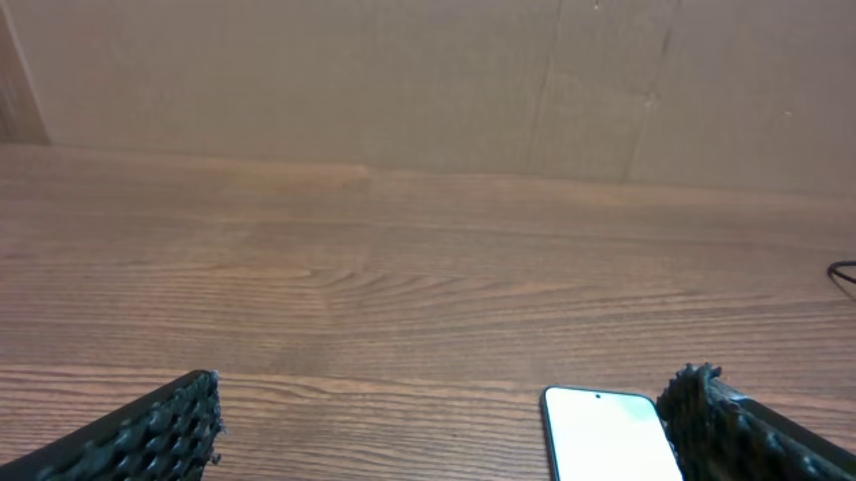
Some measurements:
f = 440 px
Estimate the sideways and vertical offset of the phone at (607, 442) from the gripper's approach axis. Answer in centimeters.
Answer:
The alignment correction needed for the phone at (607, 442) in the gripper's frame is 11.0 centimeters right and 15.5 centimeters down.
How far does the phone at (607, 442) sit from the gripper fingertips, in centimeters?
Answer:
The distance separating the phone at (607, 442) from the fingertips is 22.0 centimeters.
